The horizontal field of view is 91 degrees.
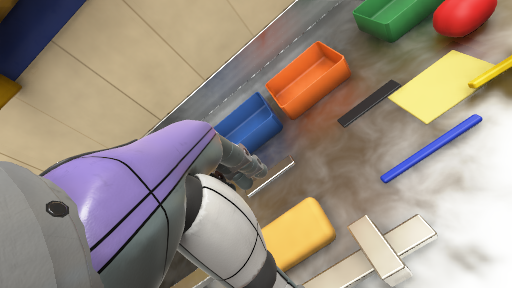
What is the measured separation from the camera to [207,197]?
87 millimetres

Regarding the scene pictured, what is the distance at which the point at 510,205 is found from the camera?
0.894ft

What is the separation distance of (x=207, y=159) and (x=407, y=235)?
29.6 centimetres

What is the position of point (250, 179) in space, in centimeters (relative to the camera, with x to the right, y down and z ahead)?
(-0.5, 3.1, 22.0)

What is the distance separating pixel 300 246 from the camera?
356 mm

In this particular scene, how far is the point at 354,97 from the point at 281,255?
0.321 meters

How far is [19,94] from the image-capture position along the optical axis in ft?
3.315

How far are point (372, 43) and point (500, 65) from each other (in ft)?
0.810

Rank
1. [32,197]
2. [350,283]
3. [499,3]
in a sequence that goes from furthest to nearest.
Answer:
[499,3] → [350,283] → [32,197]

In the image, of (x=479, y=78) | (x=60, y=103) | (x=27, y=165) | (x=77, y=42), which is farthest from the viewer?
(x=27, y=165)

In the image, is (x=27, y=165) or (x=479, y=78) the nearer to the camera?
(x=479, y=78)

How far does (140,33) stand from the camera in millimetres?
999

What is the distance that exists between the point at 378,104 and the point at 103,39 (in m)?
1.029

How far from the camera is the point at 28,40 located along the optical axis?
908mm

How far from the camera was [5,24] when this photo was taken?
86.5cm

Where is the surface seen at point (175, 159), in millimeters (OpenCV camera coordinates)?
(-28, 5, 87)

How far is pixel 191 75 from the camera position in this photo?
115.5cm

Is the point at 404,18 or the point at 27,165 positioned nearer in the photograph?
the point at 404,18

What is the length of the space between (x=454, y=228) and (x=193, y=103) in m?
0.676

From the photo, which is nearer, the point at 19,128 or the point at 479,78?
the point at 479,78

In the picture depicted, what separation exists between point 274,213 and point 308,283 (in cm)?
13.4

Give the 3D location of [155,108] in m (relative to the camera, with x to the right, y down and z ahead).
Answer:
(-0.483, -0.171, 1.202)

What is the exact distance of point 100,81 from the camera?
1064 mm
